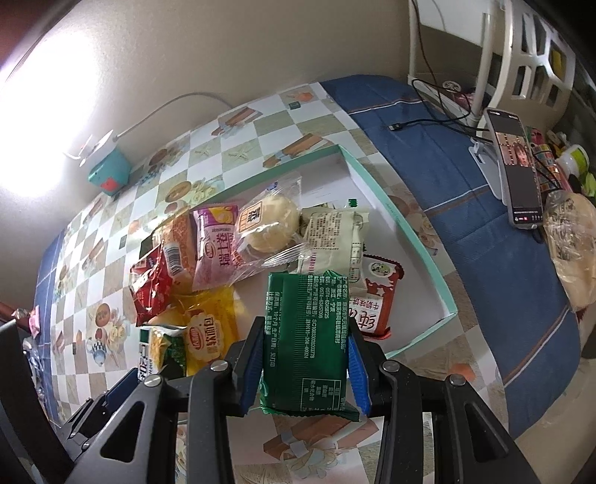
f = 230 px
From this vantage point, how far off is the spot at pixel [338, 405], in mm? Answer: 88 mm
Length of the straight line joining the spot at pixel [194, 336] and the spot at pixel [129, 365], in mm? Answer: 169 mm
is the spot at pixel [194, 336] more distant from the lens than the spot at pixel [453, 190] Answer: nope
what depth is the spot at pixel [129, 365] at
Report lengths in mm. Answer: 219 mm
The spot at pixel [447, 270] is how far from the camera, in mm? Answer: 199 mm
Tell me whether the spot at pixel [238, 294] is closer to the camera than the spot at pixel [397, 311]. Answer: nope
